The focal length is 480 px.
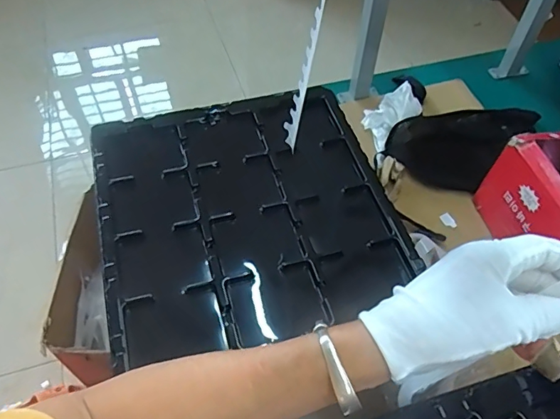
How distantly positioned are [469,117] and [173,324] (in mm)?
619

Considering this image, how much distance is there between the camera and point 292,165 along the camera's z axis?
60.2 centimetres

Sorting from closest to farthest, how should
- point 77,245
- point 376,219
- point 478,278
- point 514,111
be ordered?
point 478,278, point 376,219, point 514,111, point 77,245

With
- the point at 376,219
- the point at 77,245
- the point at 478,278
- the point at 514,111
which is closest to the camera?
the point at 478,278

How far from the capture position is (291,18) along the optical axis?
2.22 meters

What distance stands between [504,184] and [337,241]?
0.28m

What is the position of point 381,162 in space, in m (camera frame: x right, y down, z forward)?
(0.160, -0.075, 0.758)

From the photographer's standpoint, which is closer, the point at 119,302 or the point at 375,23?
the point at 119,302

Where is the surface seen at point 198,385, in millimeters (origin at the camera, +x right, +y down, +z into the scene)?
(-52, 112, 304)

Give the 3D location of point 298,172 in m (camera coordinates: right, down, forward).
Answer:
(0.023, -0.046, 0.593)

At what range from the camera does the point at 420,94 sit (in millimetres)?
824

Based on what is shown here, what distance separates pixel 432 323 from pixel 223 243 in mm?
307

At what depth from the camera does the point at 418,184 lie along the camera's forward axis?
0.76 metres

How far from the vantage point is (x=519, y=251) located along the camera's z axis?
283 mm

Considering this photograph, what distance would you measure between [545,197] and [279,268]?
35.4cm

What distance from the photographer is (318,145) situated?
0.62 m

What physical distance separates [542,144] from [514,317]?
16.99 inches

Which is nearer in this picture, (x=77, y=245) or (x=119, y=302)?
(x=119, y=302)

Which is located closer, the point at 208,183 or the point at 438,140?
the point at 208,183

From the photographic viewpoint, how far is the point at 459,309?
265 millimetres

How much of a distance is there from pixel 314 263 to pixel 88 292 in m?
0.91

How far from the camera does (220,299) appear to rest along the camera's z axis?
496 mm

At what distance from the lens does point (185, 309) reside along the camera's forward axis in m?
0.49
